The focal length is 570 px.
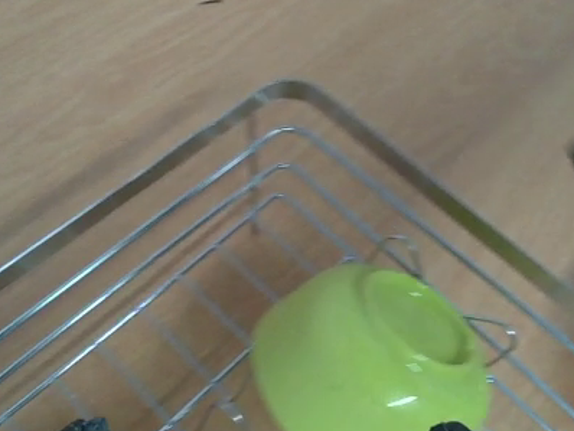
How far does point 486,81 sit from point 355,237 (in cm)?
20.2

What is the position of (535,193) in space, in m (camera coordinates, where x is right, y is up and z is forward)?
(0.188, 0.016, 0.435)

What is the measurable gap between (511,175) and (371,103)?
121 millimetres

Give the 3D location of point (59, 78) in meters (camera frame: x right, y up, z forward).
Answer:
(-0.172, 0.104, 0.426)

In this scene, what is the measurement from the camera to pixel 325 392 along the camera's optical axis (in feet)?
0.714

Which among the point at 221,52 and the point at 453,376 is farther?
the point at 221,52

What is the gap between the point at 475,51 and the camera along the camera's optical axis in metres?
0.509

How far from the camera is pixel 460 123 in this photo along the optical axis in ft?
1.517

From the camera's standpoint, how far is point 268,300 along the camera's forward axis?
359mm

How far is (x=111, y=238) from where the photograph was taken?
1.197 ft

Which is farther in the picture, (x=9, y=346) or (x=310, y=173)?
(x=310, y=173)

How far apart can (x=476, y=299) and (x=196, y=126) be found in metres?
0.233

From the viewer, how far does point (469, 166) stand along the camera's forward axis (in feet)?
1.444

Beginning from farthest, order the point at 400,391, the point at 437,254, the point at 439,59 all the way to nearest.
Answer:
the point at 439,59, the point at 437,254, the point at 400,391

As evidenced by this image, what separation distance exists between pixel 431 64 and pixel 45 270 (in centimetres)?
35.1

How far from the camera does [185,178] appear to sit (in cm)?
39.7

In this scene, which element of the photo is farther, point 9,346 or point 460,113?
point 460,113

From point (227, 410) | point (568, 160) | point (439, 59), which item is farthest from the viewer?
point (439, 59)

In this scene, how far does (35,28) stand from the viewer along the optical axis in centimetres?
44.9

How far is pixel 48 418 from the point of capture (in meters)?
0.302

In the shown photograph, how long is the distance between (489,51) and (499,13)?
0.179 ft

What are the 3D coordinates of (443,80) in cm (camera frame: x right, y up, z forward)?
(13.0, 11.3, 48.5)

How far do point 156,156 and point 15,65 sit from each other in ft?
0.448
